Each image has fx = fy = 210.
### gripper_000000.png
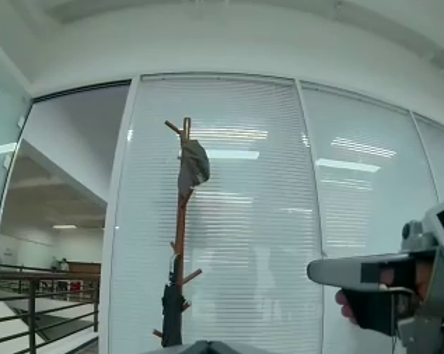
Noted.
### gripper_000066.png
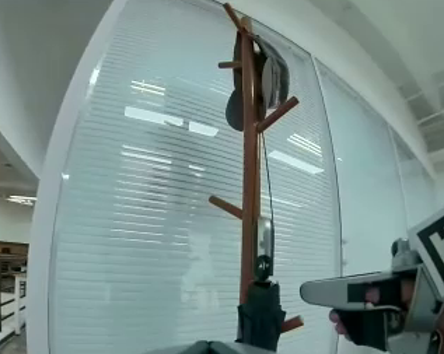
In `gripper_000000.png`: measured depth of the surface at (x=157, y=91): 138.1 cm
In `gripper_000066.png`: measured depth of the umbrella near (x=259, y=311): 24.5 cm
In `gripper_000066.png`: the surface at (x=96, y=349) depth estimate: 33.2 cm
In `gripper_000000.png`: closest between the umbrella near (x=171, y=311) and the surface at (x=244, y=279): the umbrella near (x=171, y=311)
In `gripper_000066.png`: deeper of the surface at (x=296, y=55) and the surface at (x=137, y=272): the surface at (x=296, y=55)
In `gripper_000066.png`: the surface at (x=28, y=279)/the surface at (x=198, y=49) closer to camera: the surface at (x=28, y=279)
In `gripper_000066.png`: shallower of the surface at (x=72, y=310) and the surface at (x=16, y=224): the surface at (x=72, y=310)
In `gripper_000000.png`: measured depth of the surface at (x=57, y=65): 148.5 cm
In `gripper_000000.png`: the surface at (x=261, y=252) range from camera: 95.9 cm
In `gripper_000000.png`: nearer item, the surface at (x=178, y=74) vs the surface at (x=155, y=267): the surface at (x=155, y=267)
